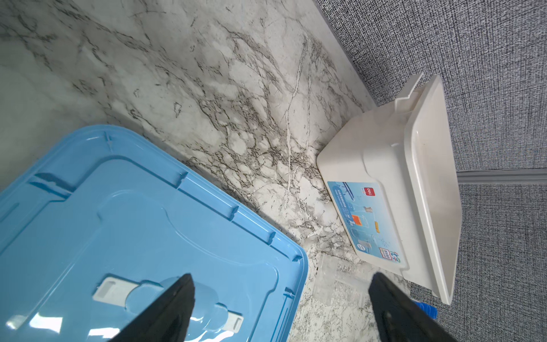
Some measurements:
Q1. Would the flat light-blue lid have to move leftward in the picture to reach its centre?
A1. No

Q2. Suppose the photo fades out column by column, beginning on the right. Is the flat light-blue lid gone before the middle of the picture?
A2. No

